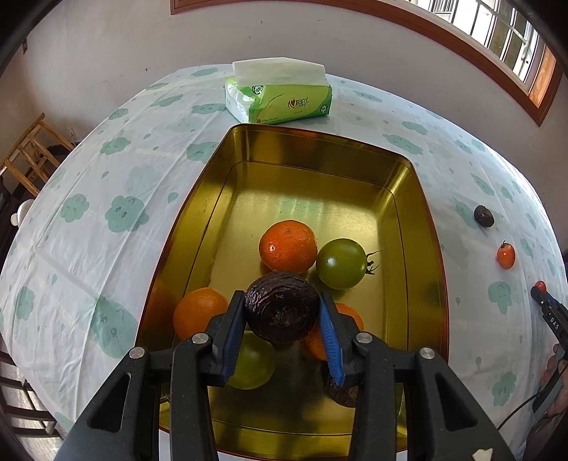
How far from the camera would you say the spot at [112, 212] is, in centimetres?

Approximately 18.2 cm.

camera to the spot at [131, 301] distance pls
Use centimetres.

About 14.2 cm from the camera.

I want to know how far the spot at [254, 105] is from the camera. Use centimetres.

Approximately 22.9 cm.

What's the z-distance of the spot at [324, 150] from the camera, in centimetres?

Roughly 19.6 cm.

